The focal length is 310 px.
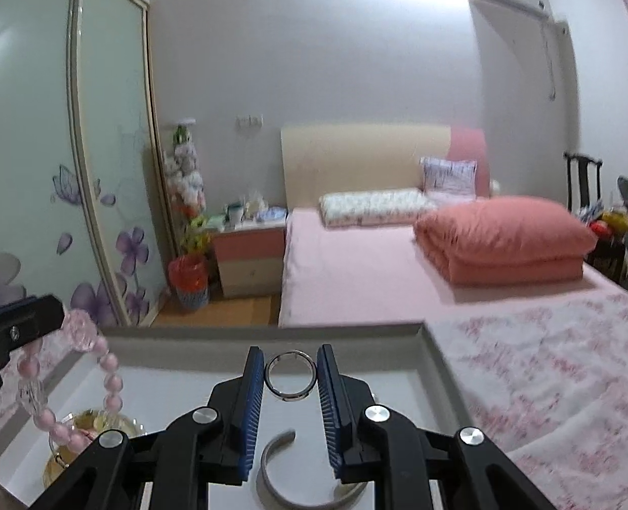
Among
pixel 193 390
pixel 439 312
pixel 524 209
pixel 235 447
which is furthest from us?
pixel 524 209

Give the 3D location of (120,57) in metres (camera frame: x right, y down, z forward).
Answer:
(-1.157, -1.263, 1.375)

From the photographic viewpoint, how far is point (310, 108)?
76.68 inches

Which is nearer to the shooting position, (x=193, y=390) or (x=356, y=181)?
(x=193, y=390)

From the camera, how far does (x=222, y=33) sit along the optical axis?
67.88 inches

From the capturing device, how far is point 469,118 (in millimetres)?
1975

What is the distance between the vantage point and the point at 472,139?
1961mm

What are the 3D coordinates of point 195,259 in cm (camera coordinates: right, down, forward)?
(-76.3, 2.1, 192.2)

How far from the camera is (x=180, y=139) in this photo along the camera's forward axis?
179.4 cm

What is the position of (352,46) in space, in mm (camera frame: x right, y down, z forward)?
(294, -1449, 1806)

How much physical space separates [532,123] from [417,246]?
1837 mm

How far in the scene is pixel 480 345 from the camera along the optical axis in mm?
264

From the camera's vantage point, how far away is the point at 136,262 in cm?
164.0

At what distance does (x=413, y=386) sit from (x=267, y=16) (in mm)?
2348

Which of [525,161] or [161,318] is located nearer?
[161,318]

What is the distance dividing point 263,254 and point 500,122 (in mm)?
2070

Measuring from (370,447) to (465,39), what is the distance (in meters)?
2.689

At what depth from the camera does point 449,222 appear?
1.067m

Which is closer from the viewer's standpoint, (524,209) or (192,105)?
(524,209)

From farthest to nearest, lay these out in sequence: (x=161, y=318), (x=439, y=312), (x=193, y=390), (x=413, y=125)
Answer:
(x=413, y=125), (x=161, y=318), (x=439, y=312), (x=193, y=390)

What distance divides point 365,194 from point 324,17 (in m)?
1.317

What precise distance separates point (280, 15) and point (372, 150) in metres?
1.184

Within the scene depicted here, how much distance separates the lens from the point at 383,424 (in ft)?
0.233
